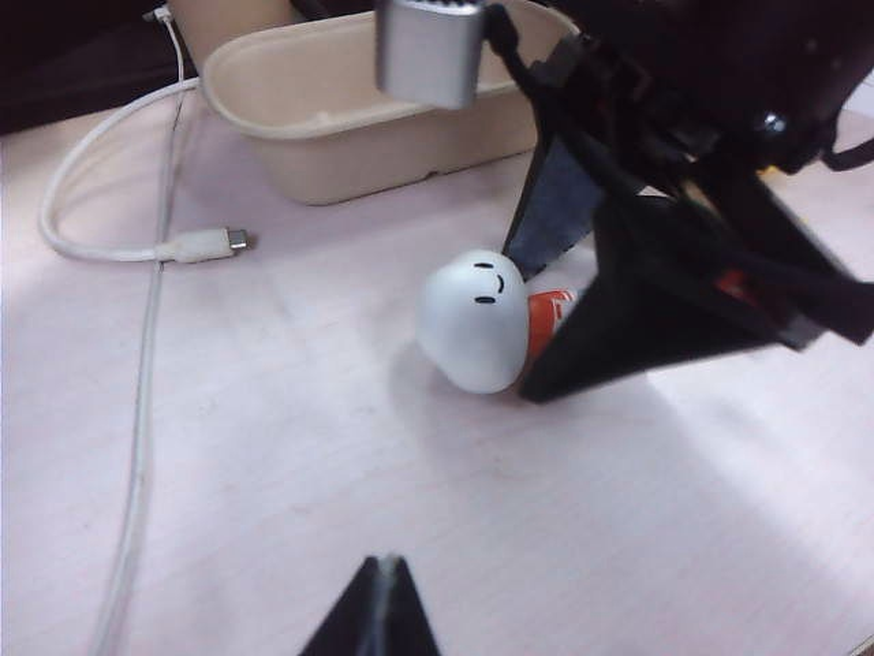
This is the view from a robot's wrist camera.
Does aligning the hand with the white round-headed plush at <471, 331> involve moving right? yep
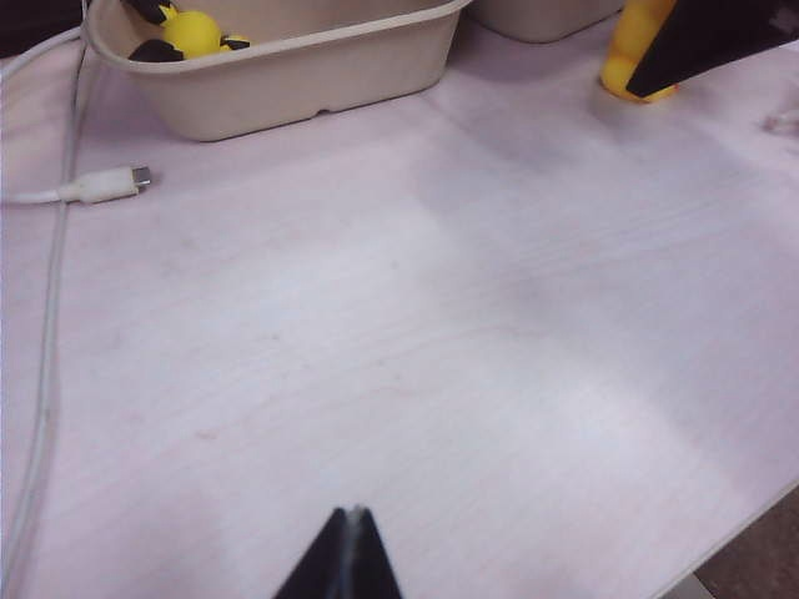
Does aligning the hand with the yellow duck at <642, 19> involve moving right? yep
